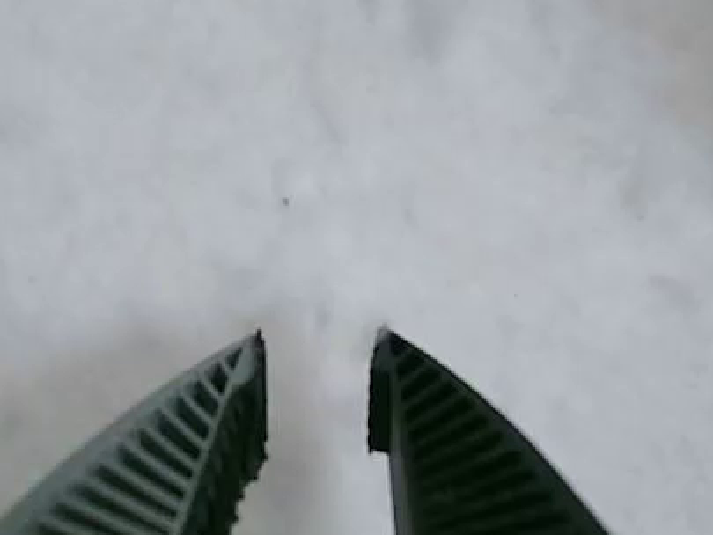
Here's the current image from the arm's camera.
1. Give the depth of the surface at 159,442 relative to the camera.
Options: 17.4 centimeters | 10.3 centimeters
10.3 centimeters
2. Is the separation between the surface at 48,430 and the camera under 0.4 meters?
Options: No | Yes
Yes
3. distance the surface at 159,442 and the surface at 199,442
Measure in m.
0.005 meters
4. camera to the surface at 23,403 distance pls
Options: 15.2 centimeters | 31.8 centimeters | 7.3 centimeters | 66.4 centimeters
15.2 centimeters
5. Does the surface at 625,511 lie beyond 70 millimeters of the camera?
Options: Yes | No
Yes
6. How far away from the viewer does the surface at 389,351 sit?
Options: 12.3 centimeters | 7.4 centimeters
12.3 centimeters
